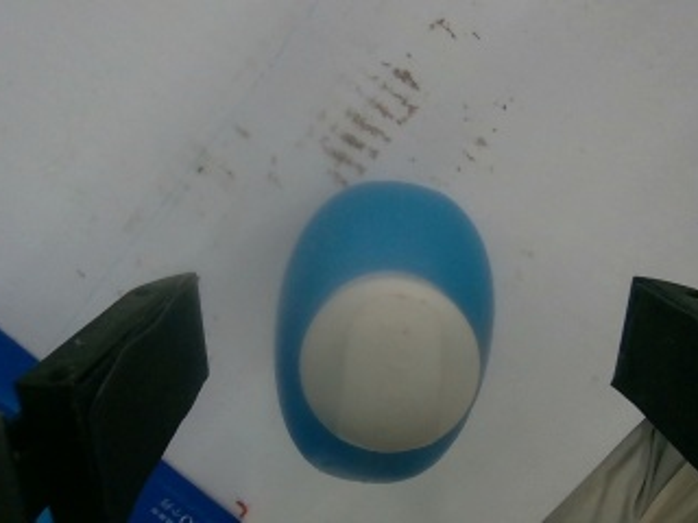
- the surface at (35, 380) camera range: 6.2cm
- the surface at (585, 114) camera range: 25.7cm
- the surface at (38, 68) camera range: 26.6cm
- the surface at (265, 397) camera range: 28.3cm
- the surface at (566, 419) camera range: 27.8cm
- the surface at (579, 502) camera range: 40.7cm
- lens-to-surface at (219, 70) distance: 26.2cm
